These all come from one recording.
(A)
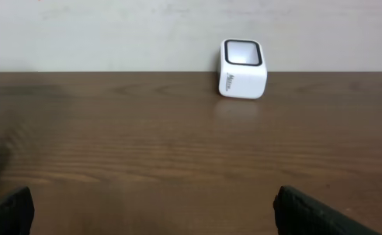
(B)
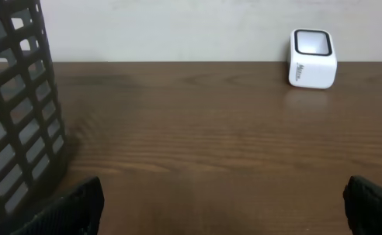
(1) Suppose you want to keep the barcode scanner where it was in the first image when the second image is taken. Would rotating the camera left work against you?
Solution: Yes
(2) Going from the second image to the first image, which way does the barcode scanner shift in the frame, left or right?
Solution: Left
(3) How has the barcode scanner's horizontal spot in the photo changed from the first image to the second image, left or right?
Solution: Right
